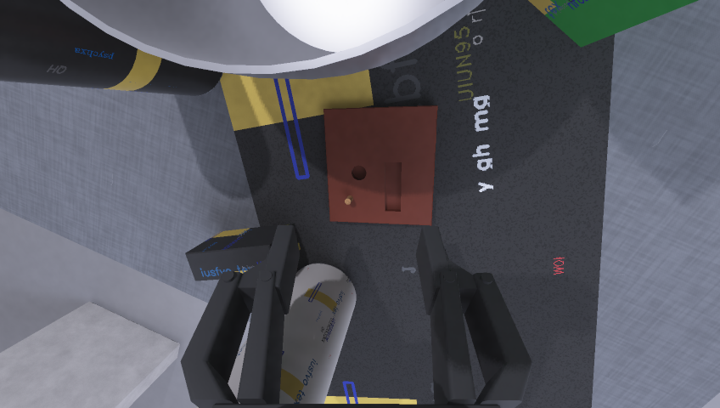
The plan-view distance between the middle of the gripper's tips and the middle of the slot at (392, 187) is 2 centimetres.
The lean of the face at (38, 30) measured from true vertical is 0 deg.
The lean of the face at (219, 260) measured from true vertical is 90 deg.
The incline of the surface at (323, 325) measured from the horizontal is 90 deg.
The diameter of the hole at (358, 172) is 1 centimetre.
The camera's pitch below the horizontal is 70 deg.
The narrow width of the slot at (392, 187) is 1 centimetre.
